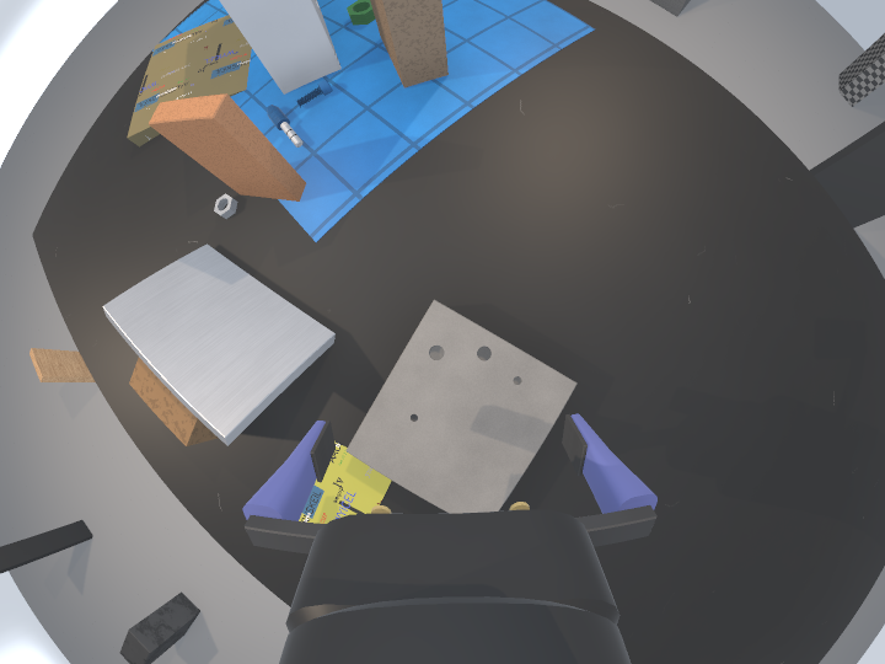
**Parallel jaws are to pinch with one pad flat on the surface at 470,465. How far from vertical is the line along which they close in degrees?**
0 deg

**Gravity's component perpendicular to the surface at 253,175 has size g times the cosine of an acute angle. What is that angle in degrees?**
90 deg

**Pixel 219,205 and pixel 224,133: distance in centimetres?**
11.0 centimeters

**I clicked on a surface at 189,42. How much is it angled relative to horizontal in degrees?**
8 deg

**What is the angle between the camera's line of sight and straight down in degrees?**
6 deg

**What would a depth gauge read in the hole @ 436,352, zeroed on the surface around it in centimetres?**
0.5 centimeters

